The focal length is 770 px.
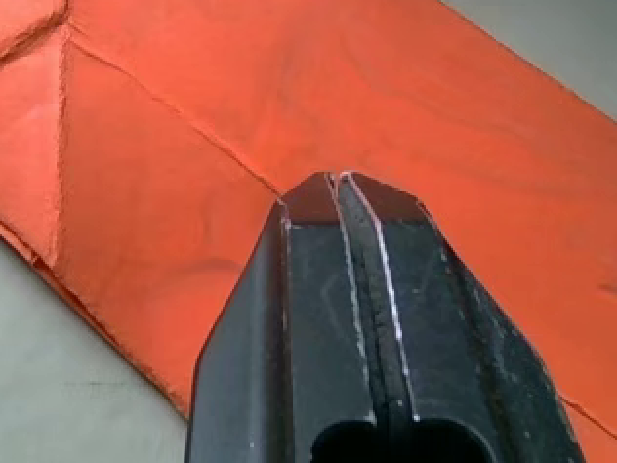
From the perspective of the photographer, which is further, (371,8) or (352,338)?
(371,8)

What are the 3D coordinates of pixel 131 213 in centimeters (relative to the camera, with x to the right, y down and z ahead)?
(-2.2, -0.2, 9.5)

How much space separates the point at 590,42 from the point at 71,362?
94 mm

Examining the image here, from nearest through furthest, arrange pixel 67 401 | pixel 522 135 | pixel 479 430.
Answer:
1. pixel 479 430
2. pixel 67 401
3. pixel 522 135

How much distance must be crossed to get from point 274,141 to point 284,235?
0.094 ft

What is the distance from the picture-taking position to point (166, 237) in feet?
0.312

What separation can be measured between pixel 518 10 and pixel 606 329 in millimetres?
55

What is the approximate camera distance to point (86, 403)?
3.60 inches

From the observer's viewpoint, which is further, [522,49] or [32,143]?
[522,49]

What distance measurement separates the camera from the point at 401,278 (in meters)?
0.070

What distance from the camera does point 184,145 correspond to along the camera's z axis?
101 mm

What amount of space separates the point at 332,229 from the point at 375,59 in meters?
0.043

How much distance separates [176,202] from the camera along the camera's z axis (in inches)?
3.83

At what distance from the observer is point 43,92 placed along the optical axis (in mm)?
99

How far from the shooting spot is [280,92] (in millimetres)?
108

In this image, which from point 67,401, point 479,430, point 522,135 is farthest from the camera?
point 522,135

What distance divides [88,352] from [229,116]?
36mm

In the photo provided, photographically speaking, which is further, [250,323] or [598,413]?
[598,413]

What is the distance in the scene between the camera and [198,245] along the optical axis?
96mm

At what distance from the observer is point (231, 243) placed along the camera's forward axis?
9.7cm

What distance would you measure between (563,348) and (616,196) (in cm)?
2.5

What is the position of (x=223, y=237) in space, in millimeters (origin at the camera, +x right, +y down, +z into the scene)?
(-11, 1, 97)

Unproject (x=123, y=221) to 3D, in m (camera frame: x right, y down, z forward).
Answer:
(-0.023, -0.001, 0.095)
